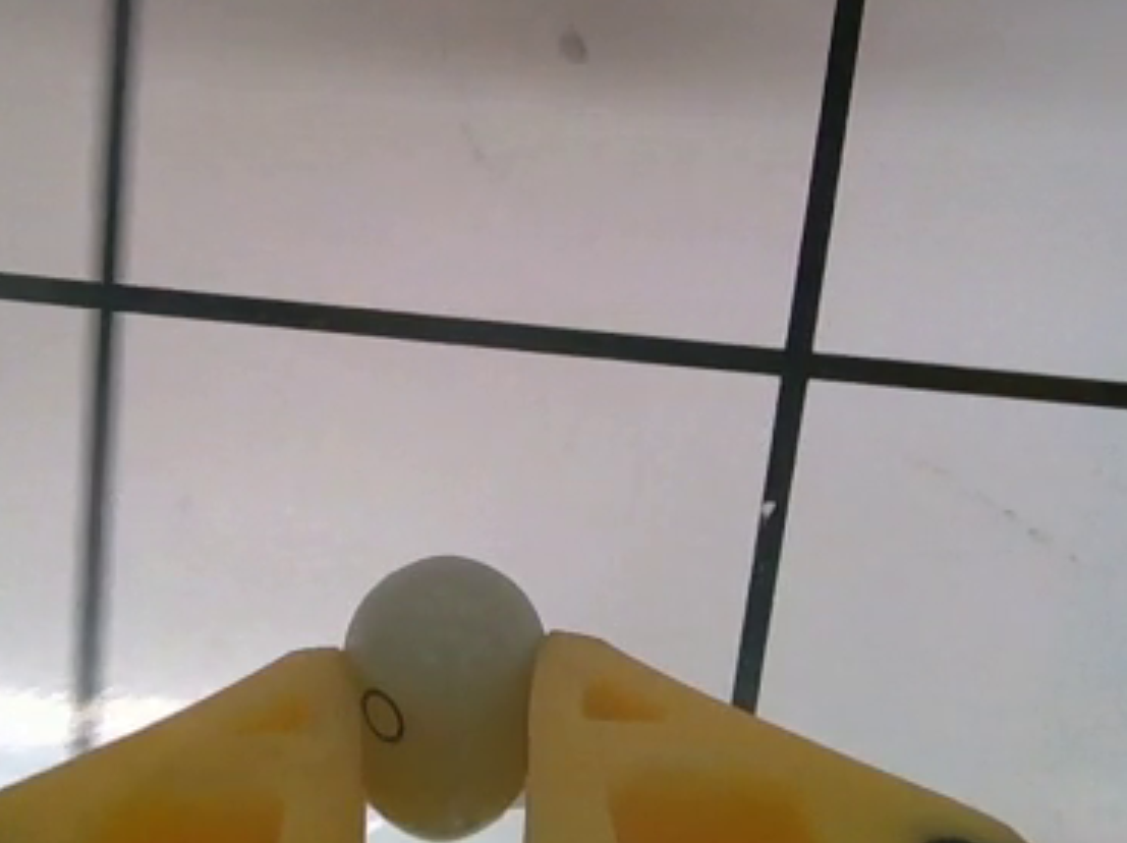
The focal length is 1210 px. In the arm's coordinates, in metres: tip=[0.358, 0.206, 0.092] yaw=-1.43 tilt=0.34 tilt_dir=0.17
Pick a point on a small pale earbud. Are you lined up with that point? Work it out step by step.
Small pale earbud: at (447, 722)
Where the gripper would land: (444, 717)
Offset right in the picture ~ 0.000 m
Offset up in the picture ~ 0.004 m
Picture right, in the arm's axes = (cos(yaw), sin(yaw)) = (cos(-1.43), sin(-1.43)) = (0.140, -0.990)
Picture up, in the arm's axes = (-sin(yaw), cos(yaw)) = (0.990, 0.140)
Move = offset right * picture right + offset up * picture up = 0.000 * (0.140, -0.990) + 0.004 * (0.990, 0.140) = (0.004, 0.001) m
Goal = tip + move = (0.358, 0.206) + (0.004, 0.001) = (0.362, 0.207) m
Distance to move = sqrt(0.004**2 + 0.001**2) = 0.004 m
Lined up (within 0.02 m)? 0.004 < 0.02, so yes
